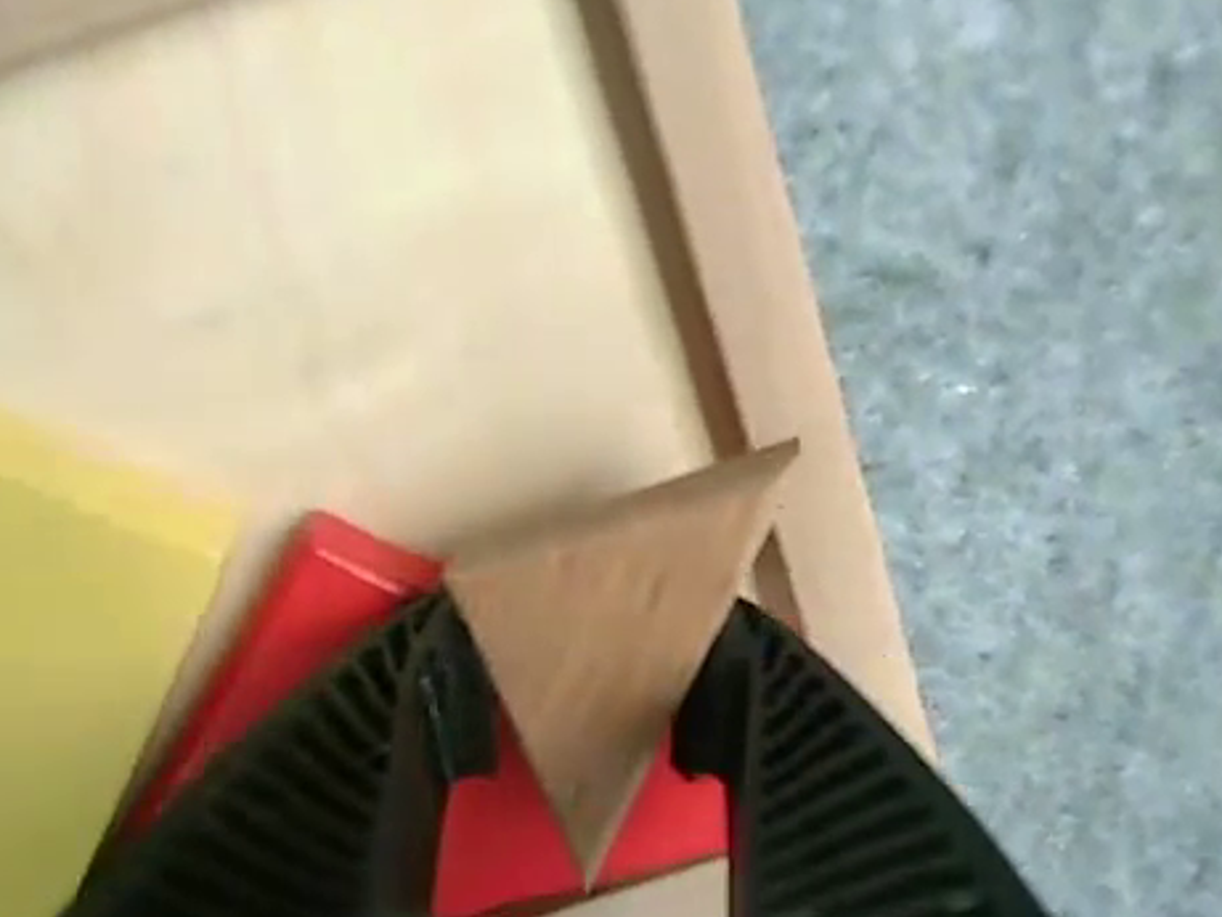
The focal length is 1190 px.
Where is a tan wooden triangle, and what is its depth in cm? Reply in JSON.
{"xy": [595, 608], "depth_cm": 10.4}
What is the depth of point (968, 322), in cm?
12.6
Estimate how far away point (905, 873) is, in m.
0.085
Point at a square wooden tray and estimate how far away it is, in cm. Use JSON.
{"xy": [324, 165], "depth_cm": 11.1}
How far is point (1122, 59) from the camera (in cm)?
11.8
